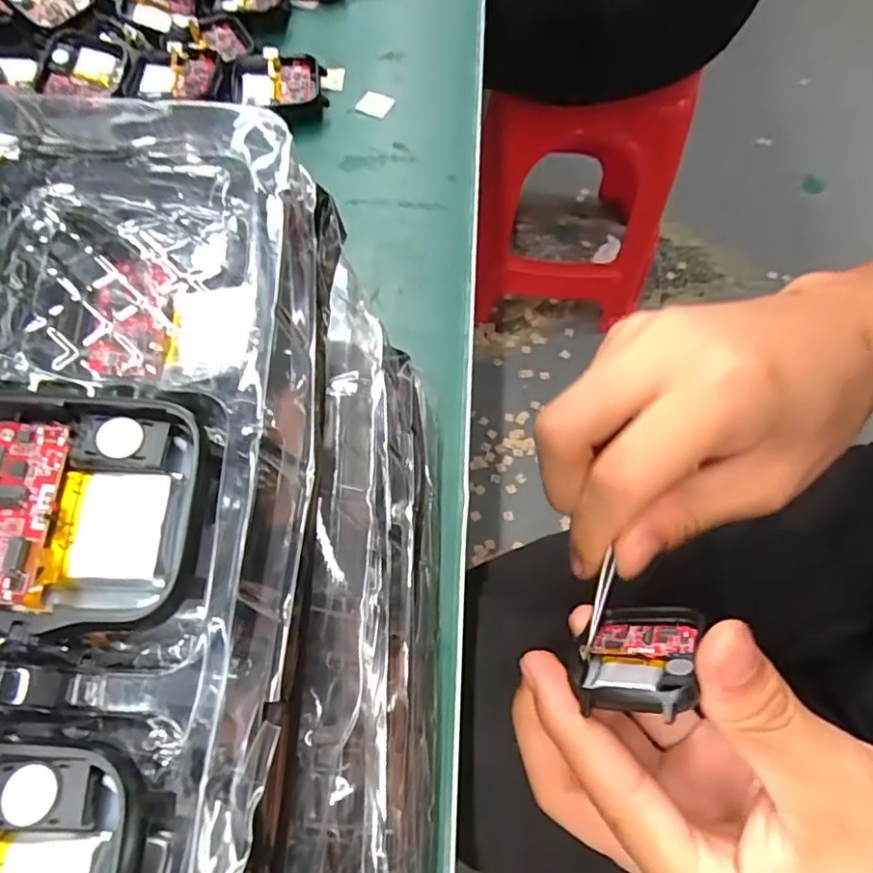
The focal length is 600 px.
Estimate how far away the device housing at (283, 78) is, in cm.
29.3
